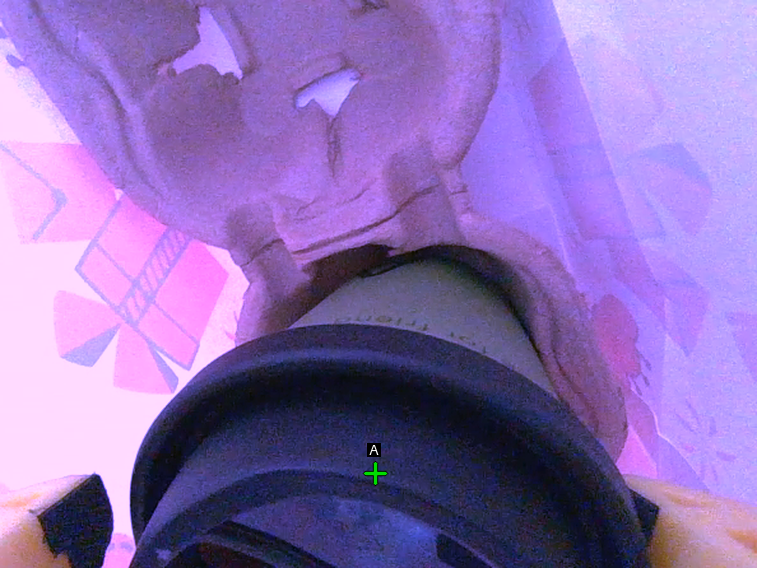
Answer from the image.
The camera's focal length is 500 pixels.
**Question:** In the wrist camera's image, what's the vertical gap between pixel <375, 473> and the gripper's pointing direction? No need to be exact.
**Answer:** Around 1 in up, I think.

